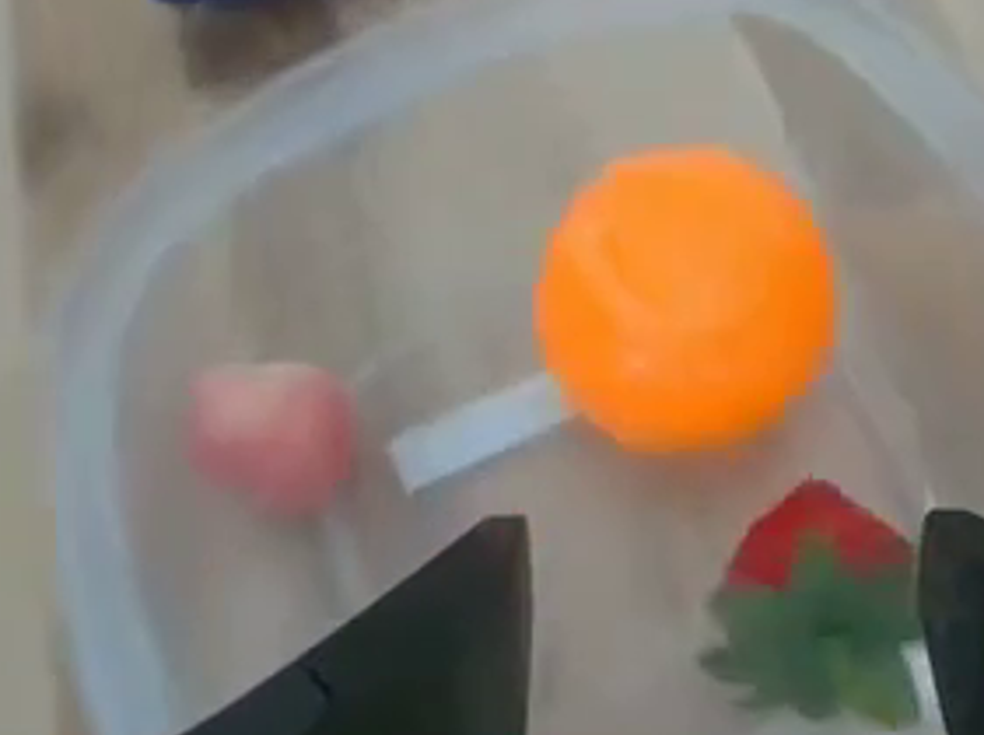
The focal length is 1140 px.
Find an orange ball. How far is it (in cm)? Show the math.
Pixel: (688, 295)
Edge pixels: (534, 301), (835, 301)
Size in pixels = 835 − 534 = 301 px
Real size ≈ 5.2 cm
Depth = focal length × real size / size in pixels = 1140 × 5.2 / 301 = 19.7 cm
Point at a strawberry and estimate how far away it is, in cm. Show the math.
Pixel: (810, 582)
Edge pixels: (807, 715), (836, 489)
Size in pixels = √((836 − 807)² + (715 − 489)²) = 228 px
Real size ≈ 3.6 cm
Depth = focal length × real size / size in pixels = 1140 × 3.6 / 228 = 18.0 cm
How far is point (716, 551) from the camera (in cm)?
21.5
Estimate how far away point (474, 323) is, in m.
0.238
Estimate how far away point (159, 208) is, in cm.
26.3
